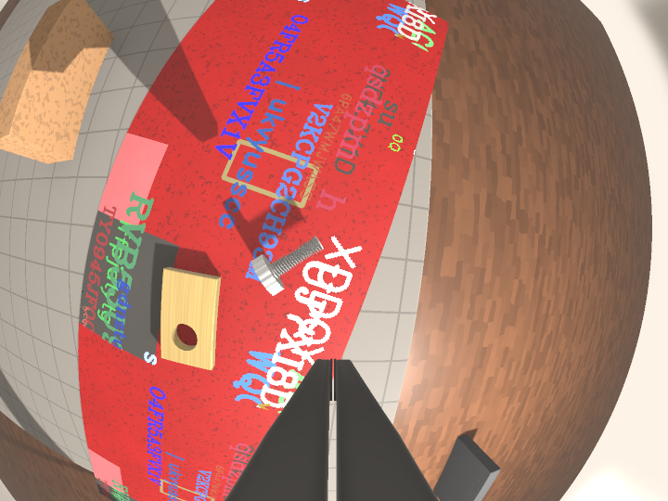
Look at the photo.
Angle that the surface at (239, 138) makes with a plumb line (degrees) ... 90
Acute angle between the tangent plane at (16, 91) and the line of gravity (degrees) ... 90
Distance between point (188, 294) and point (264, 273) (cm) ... 5.5
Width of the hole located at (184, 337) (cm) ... 1.9
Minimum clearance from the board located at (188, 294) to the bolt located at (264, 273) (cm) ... 2.5
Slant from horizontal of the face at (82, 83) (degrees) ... 90
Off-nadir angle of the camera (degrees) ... 9
